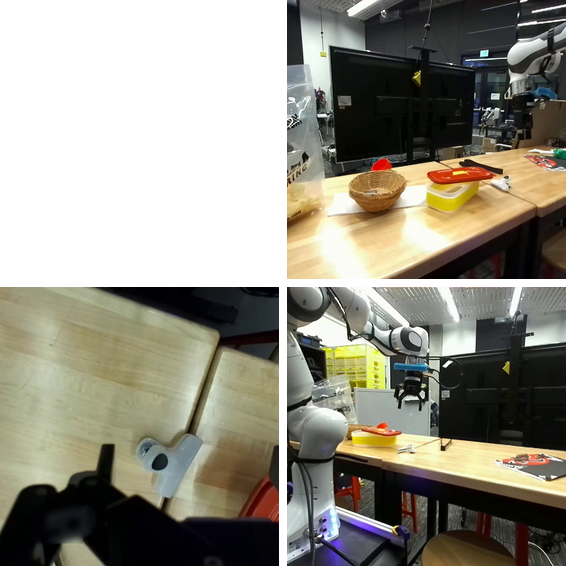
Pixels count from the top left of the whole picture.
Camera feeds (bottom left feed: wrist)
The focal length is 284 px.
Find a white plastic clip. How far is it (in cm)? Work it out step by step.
Pixel: (179, 465)
Edges: (138, 444), (187, 470)
Apparent size = √((187 − 138)² + (470 − 444)²) = 55 px
True size ≈ 6.9 cm
Distance = focal length × true size ÷ apparent size = 284 × 6.9 ÷ 55 = 35.6 cm
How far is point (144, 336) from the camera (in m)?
0.349
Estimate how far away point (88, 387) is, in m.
0.354
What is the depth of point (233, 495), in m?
0.389
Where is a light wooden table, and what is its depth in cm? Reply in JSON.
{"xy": [10, 403], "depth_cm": 34.9}
